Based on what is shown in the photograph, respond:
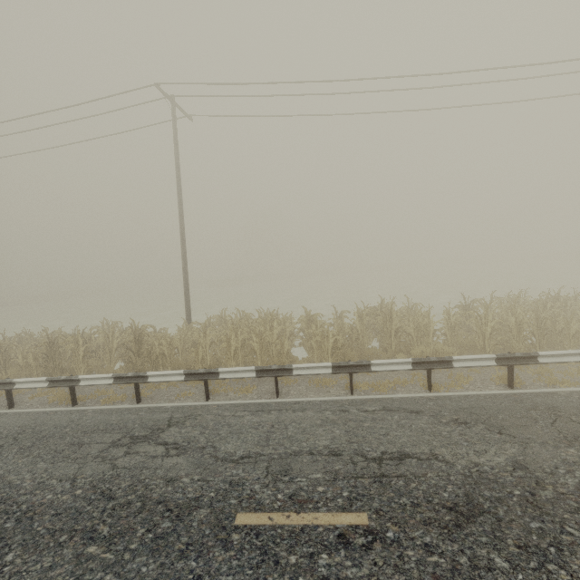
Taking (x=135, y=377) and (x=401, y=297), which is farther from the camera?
(x=401, y=297)

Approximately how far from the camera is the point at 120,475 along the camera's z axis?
16.4 feet

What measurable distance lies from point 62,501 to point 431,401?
7.28m

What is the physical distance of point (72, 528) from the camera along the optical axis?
3998 mm

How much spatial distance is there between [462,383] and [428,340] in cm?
216

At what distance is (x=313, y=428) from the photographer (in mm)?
6016

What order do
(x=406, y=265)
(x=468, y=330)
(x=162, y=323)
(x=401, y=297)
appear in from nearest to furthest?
(x=468, y=330) < (x=162, y=323) < (x=401, y=297) < (x=406, y=265)

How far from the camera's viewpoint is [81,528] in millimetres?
3988

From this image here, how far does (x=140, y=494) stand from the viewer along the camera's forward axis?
4.53 metres

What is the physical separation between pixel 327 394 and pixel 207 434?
10.9 feet

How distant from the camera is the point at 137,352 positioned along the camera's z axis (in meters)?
10.6

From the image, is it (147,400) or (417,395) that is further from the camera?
(147,400)

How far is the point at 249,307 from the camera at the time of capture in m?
30.5

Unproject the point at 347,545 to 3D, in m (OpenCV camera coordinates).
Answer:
(0.69, 3.04, 3.46)

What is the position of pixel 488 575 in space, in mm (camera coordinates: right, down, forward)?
(2068, 2977, 3029)

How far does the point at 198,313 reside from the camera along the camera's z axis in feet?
96.9

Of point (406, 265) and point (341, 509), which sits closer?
point (341, 509)

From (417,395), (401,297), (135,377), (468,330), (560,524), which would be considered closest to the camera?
(560,524)

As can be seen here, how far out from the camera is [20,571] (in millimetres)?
3473

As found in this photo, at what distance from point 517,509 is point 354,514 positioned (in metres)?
2.08

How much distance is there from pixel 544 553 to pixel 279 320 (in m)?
8.31

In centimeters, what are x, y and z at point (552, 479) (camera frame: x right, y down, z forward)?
(377, 273, 416)
